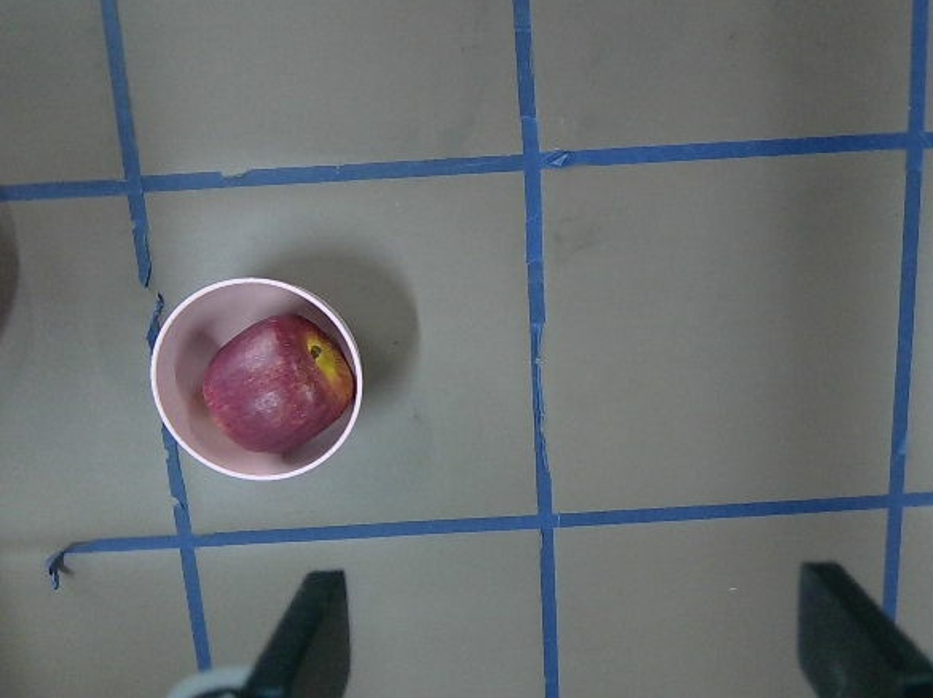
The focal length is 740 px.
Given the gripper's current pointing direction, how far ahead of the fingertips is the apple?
25.9 cm.
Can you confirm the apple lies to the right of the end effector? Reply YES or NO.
NO.
